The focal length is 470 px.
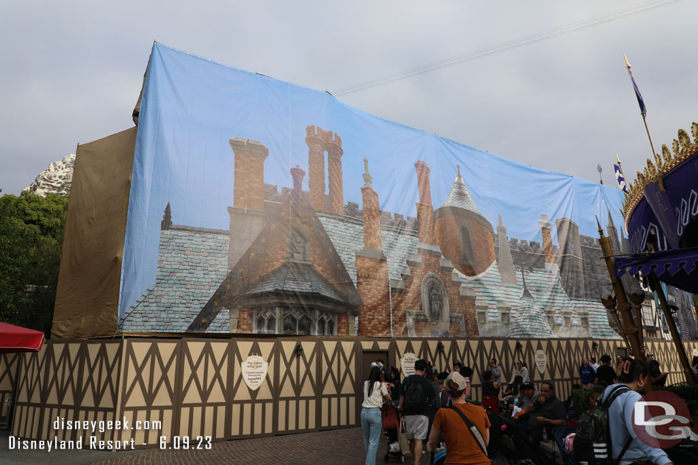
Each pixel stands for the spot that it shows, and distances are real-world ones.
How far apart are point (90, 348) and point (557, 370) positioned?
17777mm

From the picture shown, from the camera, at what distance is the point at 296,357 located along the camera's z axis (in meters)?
13.1

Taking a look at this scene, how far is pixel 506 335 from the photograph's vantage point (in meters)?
19.1

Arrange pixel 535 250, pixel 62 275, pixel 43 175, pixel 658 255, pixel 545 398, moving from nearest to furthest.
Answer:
pixel 545 398 < pixel 658 255 < pixel 62 275 < pixel 535 250 < pixel 43 175

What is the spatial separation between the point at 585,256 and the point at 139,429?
69.8 feet

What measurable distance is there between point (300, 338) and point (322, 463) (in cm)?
489

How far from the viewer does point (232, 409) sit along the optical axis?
463 inches

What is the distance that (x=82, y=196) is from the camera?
13977mm

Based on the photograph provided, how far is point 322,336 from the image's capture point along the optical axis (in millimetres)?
13891

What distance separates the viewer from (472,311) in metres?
18.5

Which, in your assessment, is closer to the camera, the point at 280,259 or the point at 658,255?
the point at 658,255

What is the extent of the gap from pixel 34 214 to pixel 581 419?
3513 cm

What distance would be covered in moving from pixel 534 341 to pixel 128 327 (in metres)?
15.8

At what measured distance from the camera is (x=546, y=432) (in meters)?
7.40

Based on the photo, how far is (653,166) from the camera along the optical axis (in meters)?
9.57

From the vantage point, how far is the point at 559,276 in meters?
22.1

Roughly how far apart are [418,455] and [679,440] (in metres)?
3.21

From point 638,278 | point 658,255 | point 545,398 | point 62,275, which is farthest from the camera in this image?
point 62,275

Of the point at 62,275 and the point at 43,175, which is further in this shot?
the point at 43,175

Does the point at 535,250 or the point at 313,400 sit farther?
the point at 535,250

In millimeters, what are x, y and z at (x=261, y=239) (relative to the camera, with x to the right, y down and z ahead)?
(-2546, 218, 13672)

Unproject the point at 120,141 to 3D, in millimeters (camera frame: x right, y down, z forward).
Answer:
(-6581, -2617, 13578)

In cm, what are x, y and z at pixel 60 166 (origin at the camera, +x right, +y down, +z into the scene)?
(-2905, -665, 4734)
